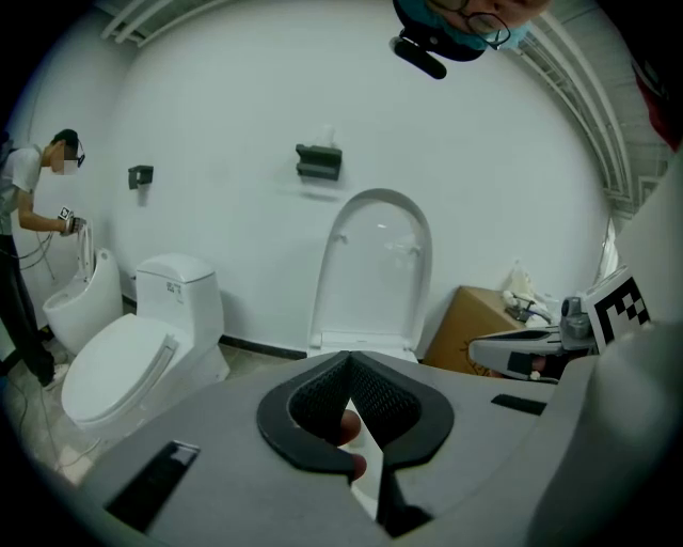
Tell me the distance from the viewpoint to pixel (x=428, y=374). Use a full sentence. The depth at pixel (x=428, y=374) is 7.0 centimeters.
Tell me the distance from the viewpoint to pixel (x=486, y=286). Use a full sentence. The depth at pixel (x=486, y=286) is 77.6 centimeters.
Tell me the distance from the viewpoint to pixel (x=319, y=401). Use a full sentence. The depth at pixel (x=319, y=401) is 7.2 centimeters.
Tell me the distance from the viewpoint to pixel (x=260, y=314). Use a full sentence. The depth at pixel (x=260, y=314) is 79.0 centimeters.
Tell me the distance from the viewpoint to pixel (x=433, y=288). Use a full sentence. The depth at pixel (x=433, y=288) is 76.3 centimeters.
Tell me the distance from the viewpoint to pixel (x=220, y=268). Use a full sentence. The depth at pixel (x=220, y=268) is 69.8 centimeters.
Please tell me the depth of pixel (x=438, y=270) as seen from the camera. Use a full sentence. Pixel (x=438, y=270) is at a depth of 73.3 centimeters.
